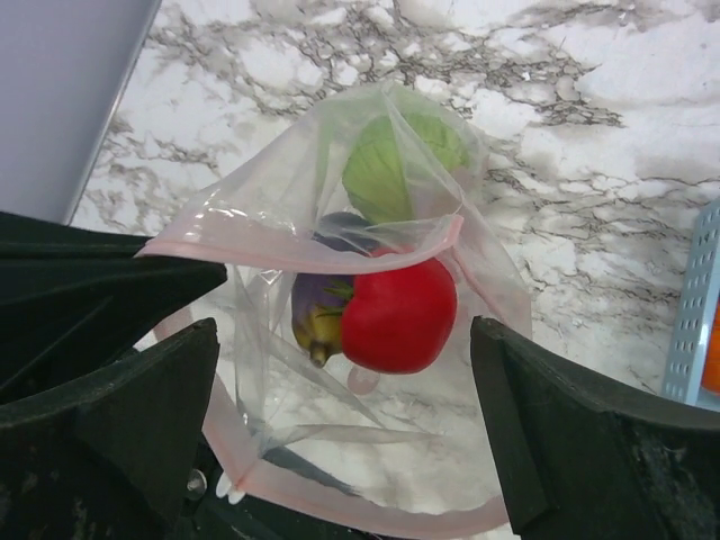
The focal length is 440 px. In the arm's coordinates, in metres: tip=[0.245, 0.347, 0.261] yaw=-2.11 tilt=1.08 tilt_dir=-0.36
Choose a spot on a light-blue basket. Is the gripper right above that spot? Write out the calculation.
Light-blue basket: pixel (701, 287)
Where the gripper would land: (455, 342)
Offset right in the picture ≈ 0.167 m
Offset up in the picture ≈ 0.029 m
Picture right, in the arm's axes = (cos(yaw), sin(yaw)) = (cos(-2.11), sin(-2.11)) = (-0.513, -0.858)
Picture up, in the arm's axes = (-sin(yaw), cos(yaw)) = (0.858, -0.513)
Move = offset right * picture right + offset up * picture up = 0.167 * (-0.513, -0.858) + 0.029 * (0.858, -0.513) = (-0.061, -0.158) m
Target = tip + move = (0.245, 0.347) + (-0.061, -0.158) = (0.184, 0.189) m
Length of the move = sqrt((-0.061)^2 + (-0.158)^2) = 0.169 m
Lined up (within 0.02 m)? 0.169 >= 0.02, so no
